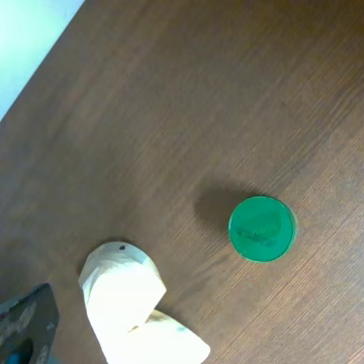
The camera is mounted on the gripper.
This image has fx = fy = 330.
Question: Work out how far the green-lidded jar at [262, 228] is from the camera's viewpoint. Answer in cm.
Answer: 32.8 cm

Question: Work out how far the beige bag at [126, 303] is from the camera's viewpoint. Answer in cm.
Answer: 38.7 cm

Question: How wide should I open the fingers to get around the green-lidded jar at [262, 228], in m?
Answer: 0.068 m

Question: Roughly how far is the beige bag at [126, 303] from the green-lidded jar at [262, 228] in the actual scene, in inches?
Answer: 7.6 in

